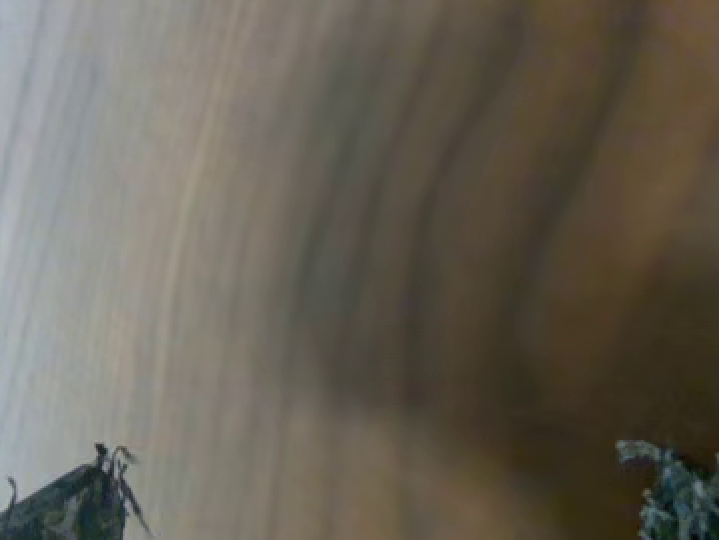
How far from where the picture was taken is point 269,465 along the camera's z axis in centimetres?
15.5

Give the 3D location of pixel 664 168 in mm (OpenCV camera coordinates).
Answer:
(46, -15, 96)

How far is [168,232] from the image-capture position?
186mm

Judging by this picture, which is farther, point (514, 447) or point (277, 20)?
point (277, 20)

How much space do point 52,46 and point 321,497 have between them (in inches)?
7.61

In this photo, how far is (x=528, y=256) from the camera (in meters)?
0.11

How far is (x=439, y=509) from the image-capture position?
122 mm

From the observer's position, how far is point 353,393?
0.14m

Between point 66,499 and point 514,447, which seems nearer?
point 66,499

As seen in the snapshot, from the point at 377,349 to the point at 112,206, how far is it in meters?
0.12

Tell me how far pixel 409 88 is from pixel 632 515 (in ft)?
0.28

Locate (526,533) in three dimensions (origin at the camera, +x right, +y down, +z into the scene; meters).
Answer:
(0.029, 0.046, 0.110)

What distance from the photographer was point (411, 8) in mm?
129

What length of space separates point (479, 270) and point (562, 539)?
4.8cm

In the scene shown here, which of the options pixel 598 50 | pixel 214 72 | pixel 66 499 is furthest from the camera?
pixel 214 72

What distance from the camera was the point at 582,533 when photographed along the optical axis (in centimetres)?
10.3

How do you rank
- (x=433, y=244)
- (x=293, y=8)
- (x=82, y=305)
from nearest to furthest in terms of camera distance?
(x=433, y=244), (x=293, y=8), (x=82, y=305)

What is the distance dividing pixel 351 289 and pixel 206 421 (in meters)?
0.06

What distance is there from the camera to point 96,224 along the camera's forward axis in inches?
8.49

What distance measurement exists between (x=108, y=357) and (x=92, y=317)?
0.02 meters

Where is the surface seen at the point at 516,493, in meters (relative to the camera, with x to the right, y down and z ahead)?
(0.028, 0.039, 0.111)

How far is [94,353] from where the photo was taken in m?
0.21

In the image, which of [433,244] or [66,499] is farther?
[433,244]
